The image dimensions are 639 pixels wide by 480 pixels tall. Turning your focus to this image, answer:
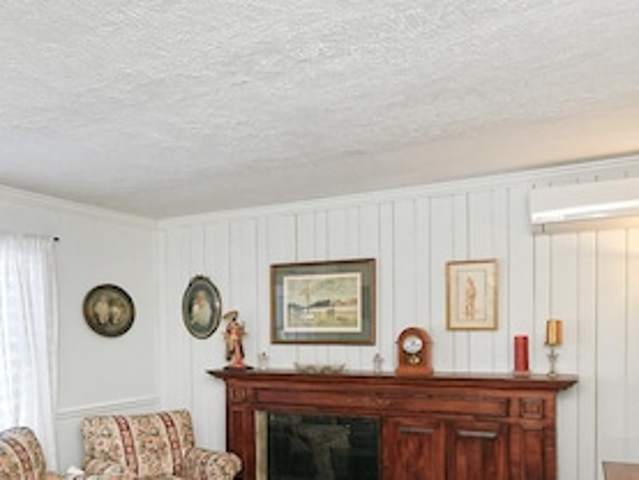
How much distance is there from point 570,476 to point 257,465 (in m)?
2.19

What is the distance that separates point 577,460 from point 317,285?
2.11 metres

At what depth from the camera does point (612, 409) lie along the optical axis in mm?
3921

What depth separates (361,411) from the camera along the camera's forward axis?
14.2ft

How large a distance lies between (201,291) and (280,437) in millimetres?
1392

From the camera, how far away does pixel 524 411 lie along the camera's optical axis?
3.90 m

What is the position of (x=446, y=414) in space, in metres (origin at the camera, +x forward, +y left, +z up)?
(4.09, -0.81, -1.16)

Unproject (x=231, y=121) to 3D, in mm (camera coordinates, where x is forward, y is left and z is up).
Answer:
(2975, 422, 527)

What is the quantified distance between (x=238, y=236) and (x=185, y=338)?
994 mm

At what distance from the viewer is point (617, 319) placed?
13.0 ft

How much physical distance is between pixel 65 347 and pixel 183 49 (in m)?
2.94

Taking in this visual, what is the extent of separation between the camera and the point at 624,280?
3.98 m

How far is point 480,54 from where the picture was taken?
2403mm

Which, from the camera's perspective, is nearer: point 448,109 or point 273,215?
point 448,109

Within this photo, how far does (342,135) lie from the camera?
3272mm

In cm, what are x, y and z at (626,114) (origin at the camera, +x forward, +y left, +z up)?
(316, -137, 54)

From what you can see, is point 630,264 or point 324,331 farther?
point 324,331

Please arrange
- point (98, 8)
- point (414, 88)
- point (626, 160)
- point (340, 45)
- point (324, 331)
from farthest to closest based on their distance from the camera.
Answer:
point (324, 331) > point (626, 160) > point (414, 88) > point (340, 45) > point (98, 8)

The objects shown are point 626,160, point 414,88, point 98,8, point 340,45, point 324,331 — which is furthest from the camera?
point 324,331

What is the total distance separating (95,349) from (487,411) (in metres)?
2.89

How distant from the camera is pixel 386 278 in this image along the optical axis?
4607 millimetres

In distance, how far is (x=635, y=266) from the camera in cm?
397

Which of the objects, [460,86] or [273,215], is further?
[273,215]
